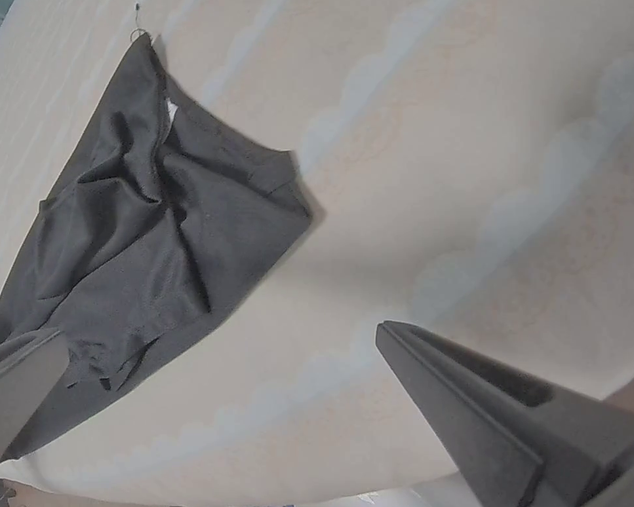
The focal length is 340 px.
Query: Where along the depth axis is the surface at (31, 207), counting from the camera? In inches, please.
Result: 11.7 in
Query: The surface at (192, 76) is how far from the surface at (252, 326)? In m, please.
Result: 0.149 m
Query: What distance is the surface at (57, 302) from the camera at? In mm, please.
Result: 224 mm
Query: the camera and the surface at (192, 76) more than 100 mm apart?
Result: yes
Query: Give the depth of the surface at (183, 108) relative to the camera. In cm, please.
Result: 17.8 cm
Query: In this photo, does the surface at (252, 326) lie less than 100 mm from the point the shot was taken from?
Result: no
